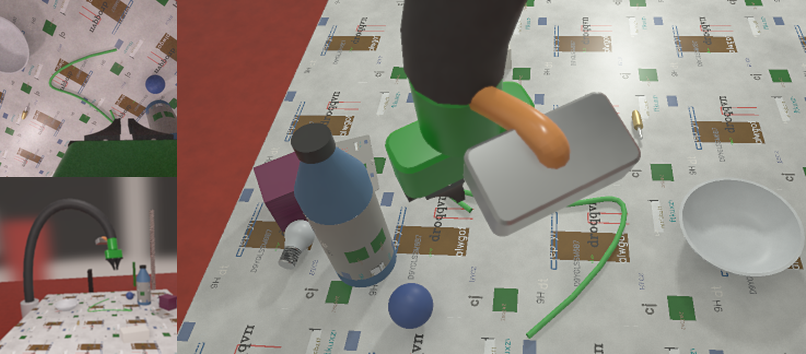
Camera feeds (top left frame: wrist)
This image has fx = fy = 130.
Input: I'm wondering how far the plug at (x=24, y=113) is from the bowl at (x=0, y=44). I need it in centimeters. A rough figure will do. Return JSON.
Output: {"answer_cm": 17}
Input: I'm wondering how far point (x=64, y=146) is from the ball at (x=155, y=84). I need it in centimeters. A rough figure will do. Return JSON.
Output: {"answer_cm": 32}
Input: I'm wondering how far point (x=94, y=44) is from point (x=111, y=96). I need it in centimeters. A rough figure will do. Return JSON.
Output: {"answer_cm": 13}
